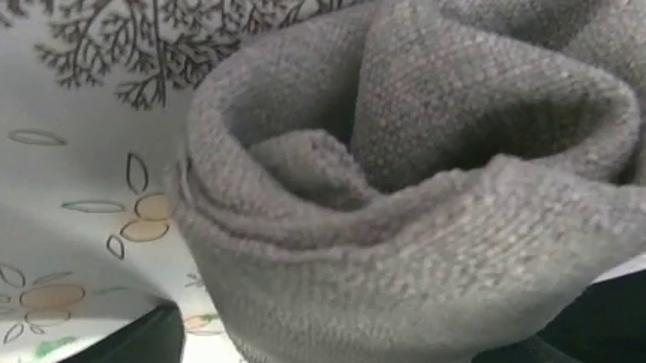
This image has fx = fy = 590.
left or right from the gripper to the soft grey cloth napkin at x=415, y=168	right
